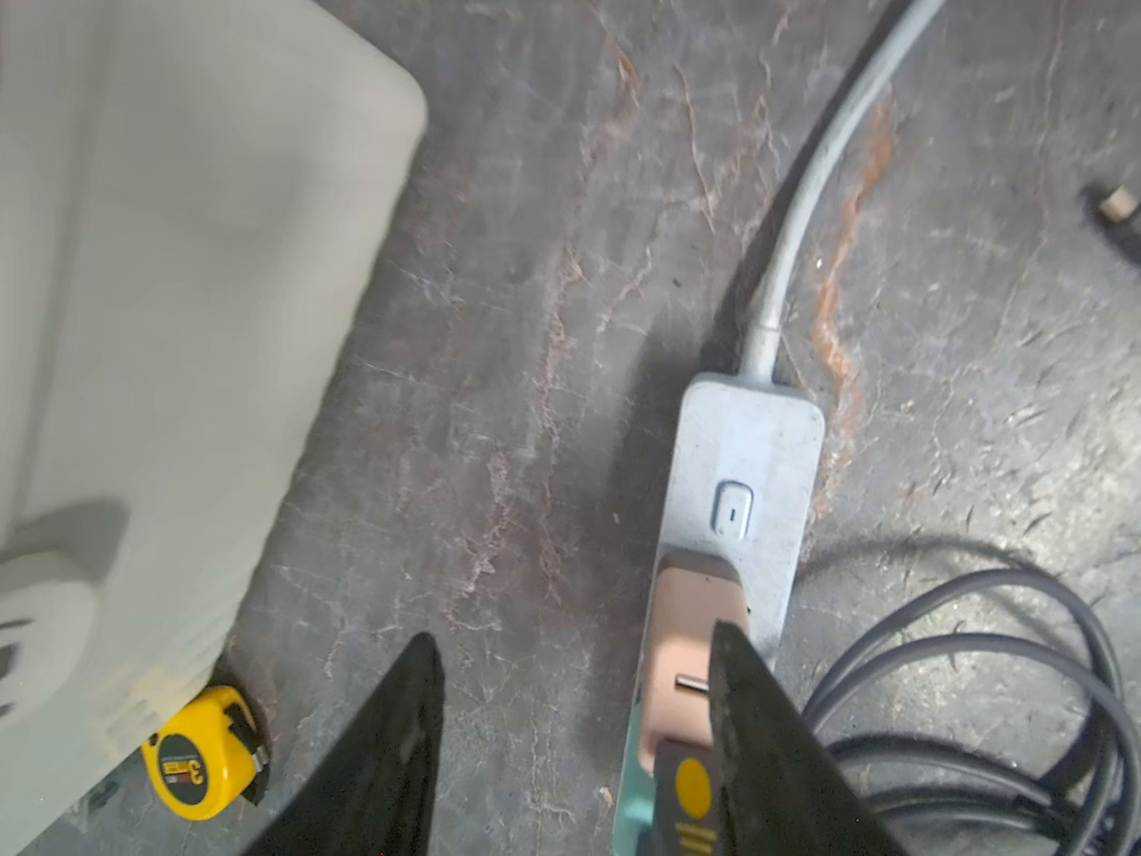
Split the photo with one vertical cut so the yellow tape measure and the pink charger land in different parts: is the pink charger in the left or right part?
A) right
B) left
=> A
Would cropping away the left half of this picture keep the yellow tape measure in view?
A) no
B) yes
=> A
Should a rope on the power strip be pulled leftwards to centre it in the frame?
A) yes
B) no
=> A
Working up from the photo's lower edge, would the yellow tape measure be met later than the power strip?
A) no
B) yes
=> A
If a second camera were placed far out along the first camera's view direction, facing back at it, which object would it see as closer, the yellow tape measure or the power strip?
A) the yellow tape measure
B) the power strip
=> A
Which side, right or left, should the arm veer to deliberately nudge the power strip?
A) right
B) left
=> A
